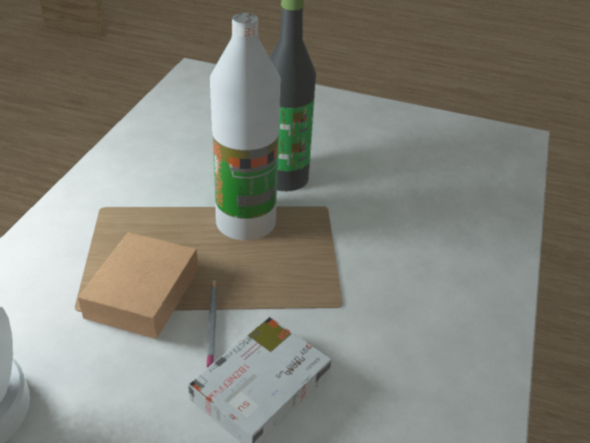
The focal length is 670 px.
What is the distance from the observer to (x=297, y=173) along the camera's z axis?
3.386ft

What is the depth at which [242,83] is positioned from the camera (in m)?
0.802

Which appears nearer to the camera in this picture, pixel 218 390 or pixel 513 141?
pixel 218 390

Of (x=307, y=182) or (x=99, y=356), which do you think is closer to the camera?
(x=99, y=356)

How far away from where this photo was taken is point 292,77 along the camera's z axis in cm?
92.5

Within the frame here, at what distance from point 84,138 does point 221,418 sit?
70.16 inches

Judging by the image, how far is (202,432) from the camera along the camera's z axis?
723mm

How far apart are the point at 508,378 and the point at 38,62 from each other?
2.443 metres

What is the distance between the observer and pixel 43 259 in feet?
2.990

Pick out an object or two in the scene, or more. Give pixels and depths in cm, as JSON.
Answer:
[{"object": "box", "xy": [259, 381], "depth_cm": 73.9}, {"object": "pencil", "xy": [212, 325], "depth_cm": 82.4}, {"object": "bottle", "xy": [294, 99], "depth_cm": 94.3}]

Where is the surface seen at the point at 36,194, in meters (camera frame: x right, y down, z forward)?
(-0.795, -0.084, 2.065)

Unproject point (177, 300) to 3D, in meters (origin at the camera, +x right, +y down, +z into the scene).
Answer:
(-0.149, 0.100, 0.853)

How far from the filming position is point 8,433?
69.9 cm

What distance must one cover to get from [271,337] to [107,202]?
1.233 ft

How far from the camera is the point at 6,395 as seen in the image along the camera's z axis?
0.706m

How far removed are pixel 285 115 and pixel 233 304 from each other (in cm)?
28.2

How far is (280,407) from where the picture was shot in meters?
0.715

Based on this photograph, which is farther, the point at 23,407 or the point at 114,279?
the point at 114,279
